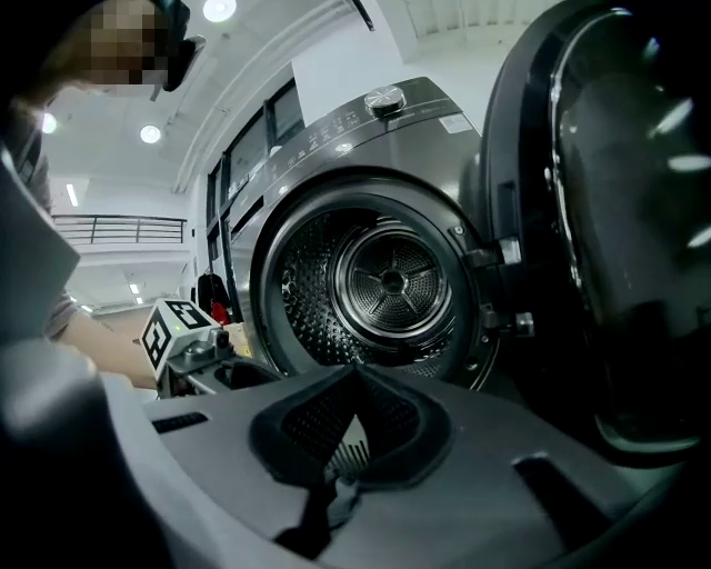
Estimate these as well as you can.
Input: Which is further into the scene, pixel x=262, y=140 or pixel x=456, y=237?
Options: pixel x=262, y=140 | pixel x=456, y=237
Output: pixel x=262, y=140
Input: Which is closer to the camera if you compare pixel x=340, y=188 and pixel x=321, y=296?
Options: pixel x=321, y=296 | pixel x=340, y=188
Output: pixel x=340, y=188
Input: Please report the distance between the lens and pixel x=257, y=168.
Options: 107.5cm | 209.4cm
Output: 209.4cm
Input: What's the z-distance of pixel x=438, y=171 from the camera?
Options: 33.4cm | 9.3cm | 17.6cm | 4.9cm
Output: 17.6cm
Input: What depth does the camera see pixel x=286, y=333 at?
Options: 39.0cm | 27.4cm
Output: 39.0cm
